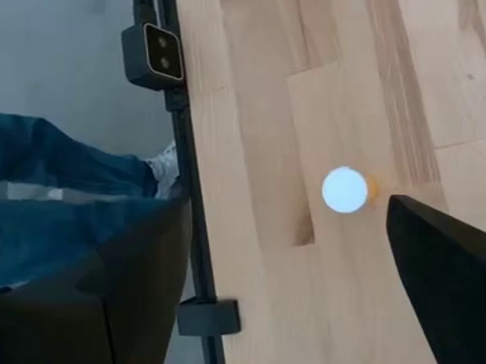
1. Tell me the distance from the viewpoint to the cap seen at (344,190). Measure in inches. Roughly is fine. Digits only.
9
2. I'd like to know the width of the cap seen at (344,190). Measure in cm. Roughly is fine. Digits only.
3
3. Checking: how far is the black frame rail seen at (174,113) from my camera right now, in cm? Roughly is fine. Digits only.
37
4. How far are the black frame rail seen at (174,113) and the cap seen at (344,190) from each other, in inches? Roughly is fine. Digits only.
7
